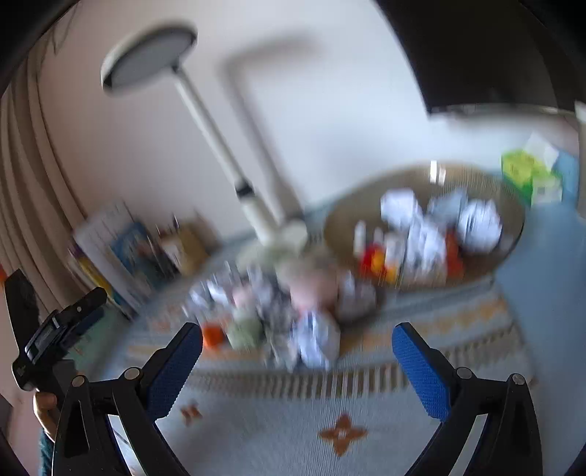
Estimate the distance between the camera and the point at (252,65).
Answer:
Roughly 12.1 inches.
What's the as-the-crow-flies distance from the point at (252,65) to the point at (215,222)?
Answer:
Roughly 15.5 inches.
Does the point at (154,207) lie farther from the camera than the point at (437,355)? Reply YES or NO.
Answer:
YES.
